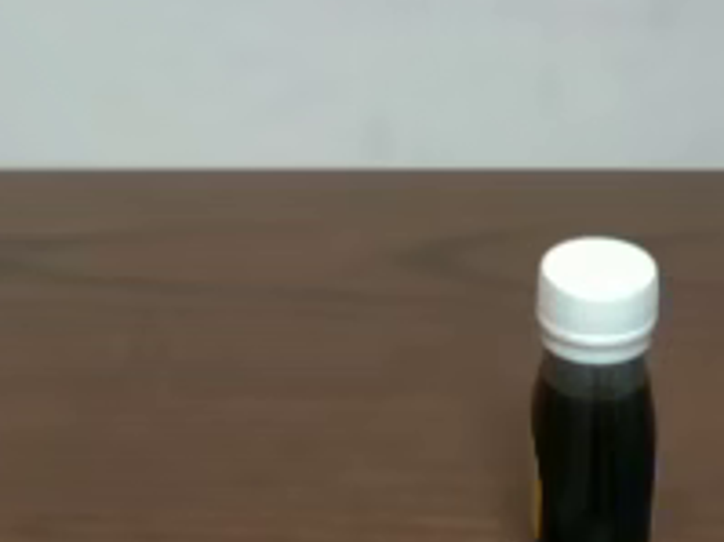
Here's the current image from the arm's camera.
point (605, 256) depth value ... 29.0 centimetres
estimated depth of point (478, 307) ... 49.6 centimetres
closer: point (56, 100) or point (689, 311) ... point (689, 311)
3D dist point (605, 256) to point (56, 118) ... 41.4 centimetres
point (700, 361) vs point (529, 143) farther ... point (529, 143)
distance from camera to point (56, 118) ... 63.9 centimetres
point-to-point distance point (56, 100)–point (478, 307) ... 26.2 centimetres
